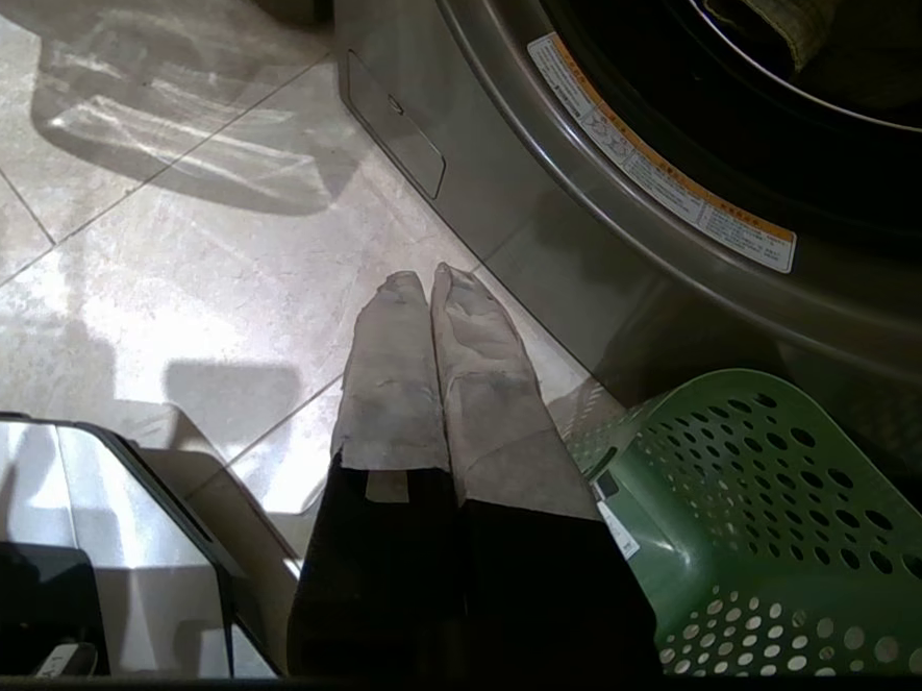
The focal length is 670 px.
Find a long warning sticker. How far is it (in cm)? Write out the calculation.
Pixel: (662, 169)
Opposite edges: (527, 50), (789, 271)
Span in pixels = sqrt((789 - 527)^2 + (271 - 50)^2) = 343 px
Real span: about 24.0 cm
Depth = focal length * real span / span in pixels = 670 * 24.0 / 343 = 46.9 cm
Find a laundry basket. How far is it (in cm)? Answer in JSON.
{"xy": [777, 535], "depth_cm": 60.7}
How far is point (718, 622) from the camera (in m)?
0.659
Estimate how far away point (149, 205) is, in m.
0.813
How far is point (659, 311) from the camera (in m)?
0.544
